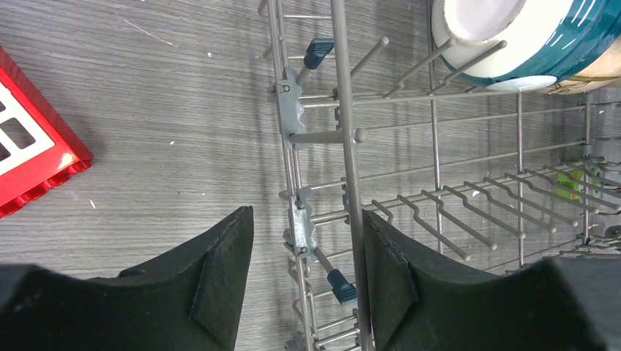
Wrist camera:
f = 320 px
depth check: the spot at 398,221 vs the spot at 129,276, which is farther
spot at 398,221
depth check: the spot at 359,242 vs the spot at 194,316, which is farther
spot at 359,242
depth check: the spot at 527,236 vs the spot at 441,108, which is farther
spot at 527,236
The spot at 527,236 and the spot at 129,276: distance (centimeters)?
45.2
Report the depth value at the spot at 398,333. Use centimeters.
8.2
